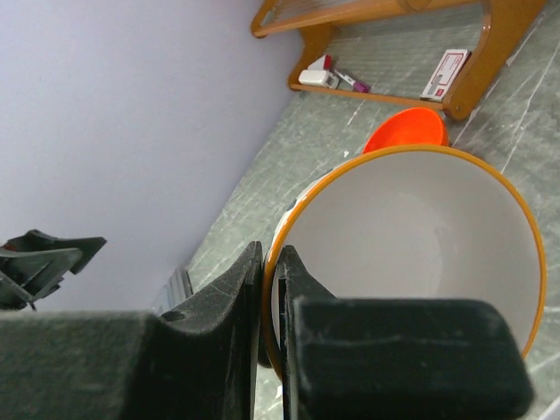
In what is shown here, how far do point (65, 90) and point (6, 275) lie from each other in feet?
1.35

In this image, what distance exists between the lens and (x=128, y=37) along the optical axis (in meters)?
0.70

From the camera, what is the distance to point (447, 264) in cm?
16.1

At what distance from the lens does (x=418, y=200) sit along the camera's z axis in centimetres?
15.4

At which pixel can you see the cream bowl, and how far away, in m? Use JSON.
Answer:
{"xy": [414, 235], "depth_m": 0.160}

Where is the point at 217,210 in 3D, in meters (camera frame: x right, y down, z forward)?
(-0.162, 0.000, 0.911)

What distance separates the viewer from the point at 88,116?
0.73 meters

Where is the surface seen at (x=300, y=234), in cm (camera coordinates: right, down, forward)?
(0.9, 1.1, 15.3)

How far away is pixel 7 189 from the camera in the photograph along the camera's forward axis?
732 millimetres

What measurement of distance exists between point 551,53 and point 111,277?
37.20 inches

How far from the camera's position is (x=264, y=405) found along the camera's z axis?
0.08 meters

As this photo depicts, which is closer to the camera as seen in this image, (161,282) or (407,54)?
(407,54)

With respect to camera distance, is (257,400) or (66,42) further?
(66,42)

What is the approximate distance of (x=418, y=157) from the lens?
14.2 centimetres

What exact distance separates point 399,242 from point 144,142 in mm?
743

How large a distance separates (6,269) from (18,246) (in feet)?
0.21

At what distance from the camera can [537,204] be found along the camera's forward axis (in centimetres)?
31.1
